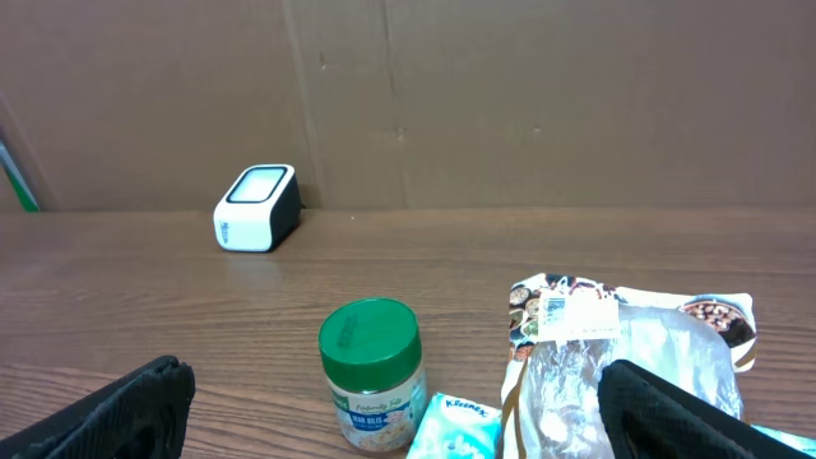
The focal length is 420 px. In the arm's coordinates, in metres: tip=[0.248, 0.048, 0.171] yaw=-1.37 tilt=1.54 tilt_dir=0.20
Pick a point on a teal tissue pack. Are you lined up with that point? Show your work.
Teal tissue pack: pixel (454, 430)
Going straight down, the gripper lands: below the image
Offset right in the image ≈ 0.014 m
Offset up in the image ≈ 0.106 m
Image right, in the arm's axes = (cos(yaw), sin(yaw)) = (cos(-1.37), sin(-1.37)) = (0.199, -0.980)
Image up, in the arm's axes = (-sin(yaw), cos(yaw)) = (0.980, 0.199)
Move = offset right × image right + offset up × image up = 0.014 × (0.199, -0.980) + 0.106 × (0.980, 0.199) = (0.107, 0.007) m
Target = tip + move = (0.248, 0.048) + (0.107, 0.007) = (0.355, 0.055) m
Distance to move = √(0.107² + 0.007²) = 0.107 m
Lined up (within 0.02 m)? 0.107 ≥ 0.02, so no
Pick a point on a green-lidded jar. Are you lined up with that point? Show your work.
Green-lidded jar: pixel (370, 372)
Going straight down, the gripper lands: below the image
Offset right in the image ≈ -0.032 m
Offset up in the image ≈ 0.113 m
Image right, in the arm's axes = (cos(yaw), sin(yaw)) = (cos(-1.37), sin(-1.37)) = (0.199, -0.980)
Image up, in the arm's axes = (-sin(yaw), cos(yaw)) = (0.980, 0.199)
Move = offset right × image right + offset up × image up = -0.032 × (0.199, -0.980) + 0.113 × (0.980, 0.199) = (0.104, 0.054) m
Target = tip + move = (0.248, 0.048) + (0.104, 0.054) = (0.352, 0.102) m
Distance to move = √(0.104² + 0.054²) = 0.117 m
Lined up (within 0.02 m)? 0.117 ≥ 0.02, so no
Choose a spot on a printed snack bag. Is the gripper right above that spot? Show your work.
Printed snack bag: pixel (562, 310)
Going straight down, the gripper lands: below the image
Offset right in the image ≈ 0.093 m
Offset up in the image ≈ 0.152 m
Image right, in the arm's axes = (cos(yaw), sin(yaw)) = (cos(-1.37), sin(-1.37)) = (0.199, -0.980)
Image up, in the arm's axes = (-sin(yaw), cos(yaw)) = (0.980, 0.199)
Move = offset right × image right + offset up × image up = 0.093 × (0.199, -0.980) + 0.152 × (0.980, 0.199) = (0.167, -0.061) m
Target = tip + move = (0.248, 0.048) + (0.167, -0.061) = (0.415, -0.013) m
Distance to move = √(0.167² + (-0.061)²) = 0.178 m
Lined up (within 0.02 m)? 0.178 ≥ 0.02, so no
